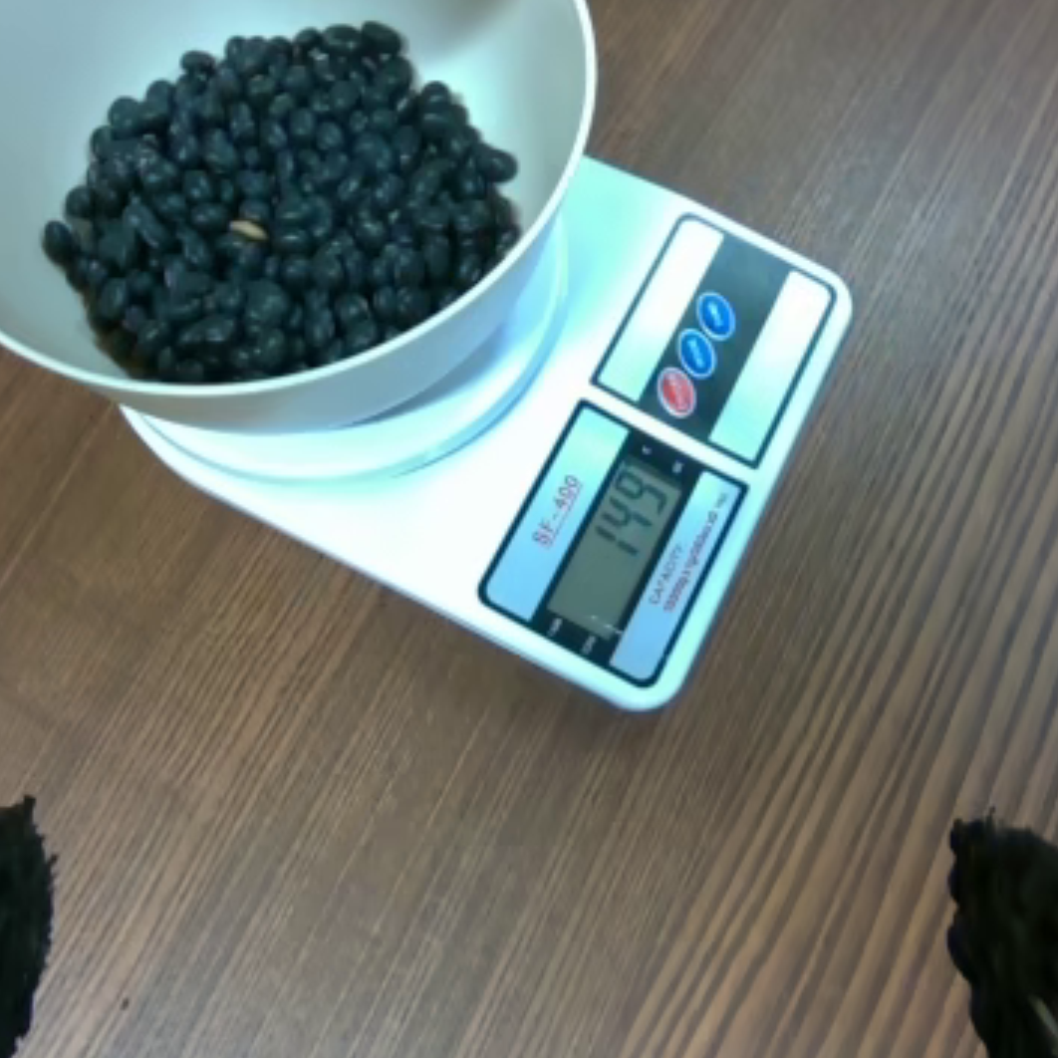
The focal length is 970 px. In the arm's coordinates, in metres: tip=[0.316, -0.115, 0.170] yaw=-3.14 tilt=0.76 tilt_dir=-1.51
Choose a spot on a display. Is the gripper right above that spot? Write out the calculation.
Display: pixel (617, 545)
Spot straight below the gripper: (554, 843)
Error right in the picture ≈ 0.018 m
Error up in the picture ≈ 0.081 m
Picture right, in the arm's axes = (cos(yaw), sin(yaw)) = (cos(-3.14), sin(-3.14)) = (-1.000, -0.002)
Picture up, in the arm's axes = (-sin(yaw), cos(yaw)) = (0.002, -1.000)
Move = error right · picture right + error up · picture up = 0.018 · (-1.000, -0.002) + 0.081 · (0.002, -1.000) = (-0.018, -0.081) m
New position = tip + move = (0.316, -0.115) + (-0.018, -0.081) = (0.298, -0.196) m
Distance to move = √((-0.018)² + (-0.081)²) = 0.083 m
Lined up (within 0.02 m)? 0.083 ≥ 0.02, so no
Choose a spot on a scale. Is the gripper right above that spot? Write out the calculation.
Scale: pixel (458, 569)
Spot straight below the gripper: (554, 843)
Error right in the picture ≈ -0.026 m
Error up in the picture ≈ 0.073 m
Picture right, in the arm's axes = (cos(yaw), sin(yaw)) = (cos(-3.14), sin(-3.14)) = (-1.000, -0.002)
Picture up, in the arm's axes = (-sin(yaw), cos(yaw)) = (0.002, -1.000)
Move = error right · picture right + error up · picture up = -0.026 · (-1.000, -0.002) + 0.073 · (0.002, -1.000) = (0.026, -0.073) m
New position = tip + move = (0.316, -0.115) + (0.026, -0.073) = (0.342, -0.188) m
Distance to move = √(0.026² + (-0.073)²) = 0.077 m
Lined up (within 0.02 m)? 0.077 ≥ 0.02, so no
